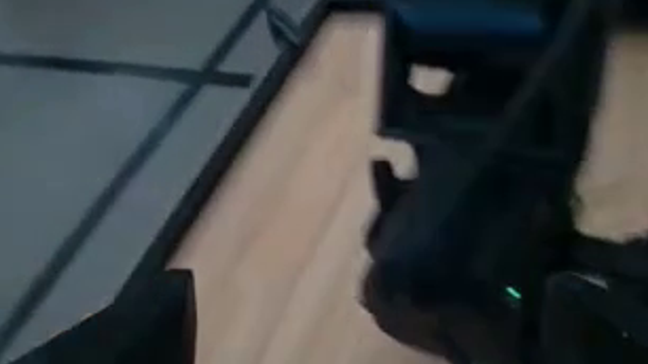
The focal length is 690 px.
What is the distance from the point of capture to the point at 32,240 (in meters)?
2.170

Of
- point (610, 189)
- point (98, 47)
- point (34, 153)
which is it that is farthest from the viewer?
point (98, 47)

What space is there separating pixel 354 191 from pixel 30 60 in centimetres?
270.8

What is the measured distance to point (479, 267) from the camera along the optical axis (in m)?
0.242

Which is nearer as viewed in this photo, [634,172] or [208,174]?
[634,172]

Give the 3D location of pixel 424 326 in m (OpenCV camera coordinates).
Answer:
(0.040, 0.057, 0.269)

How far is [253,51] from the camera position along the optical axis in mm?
2570

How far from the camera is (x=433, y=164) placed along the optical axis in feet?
0.858

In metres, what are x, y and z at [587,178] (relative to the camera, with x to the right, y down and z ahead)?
(0.226, -0.002, 0.586)

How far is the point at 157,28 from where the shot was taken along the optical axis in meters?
2.868

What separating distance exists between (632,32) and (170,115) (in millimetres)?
1931

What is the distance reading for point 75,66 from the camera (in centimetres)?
283.3

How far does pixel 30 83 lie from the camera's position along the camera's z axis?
2.830 meters

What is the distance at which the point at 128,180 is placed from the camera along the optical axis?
2.238 metres

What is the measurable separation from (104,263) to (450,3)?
6.321 feet

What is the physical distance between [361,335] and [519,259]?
30.2 cm

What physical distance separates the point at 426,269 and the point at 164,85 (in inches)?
96.19

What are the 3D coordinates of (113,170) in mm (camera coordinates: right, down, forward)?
(-710, -38, 2308)

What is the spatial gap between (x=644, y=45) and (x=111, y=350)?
716 millimetres

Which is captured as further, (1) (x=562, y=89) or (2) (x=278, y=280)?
(2) (x=278, y=280)

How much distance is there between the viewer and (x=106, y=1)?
124.76 inches

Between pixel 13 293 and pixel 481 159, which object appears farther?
pixel 13 293

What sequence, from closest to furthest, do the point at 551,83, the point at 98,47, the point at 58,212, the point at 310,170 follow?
the point at 551,83 < the point at 310,170 < the point at 58,212 < the point at 98,47
